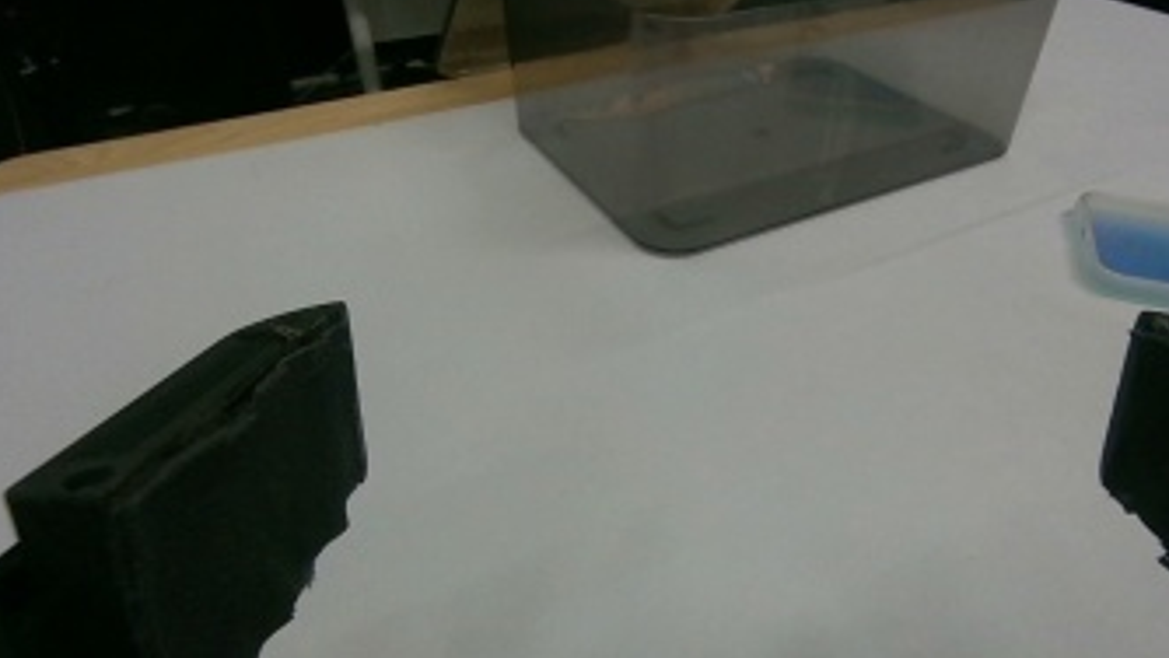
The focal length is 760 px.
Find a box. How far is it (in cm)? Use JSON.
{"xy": [771, 50], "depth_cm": 28.3}
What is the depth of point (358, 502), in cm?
21.9
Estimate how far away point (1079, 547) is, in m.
0.210
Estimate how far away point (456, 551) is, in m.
0.207
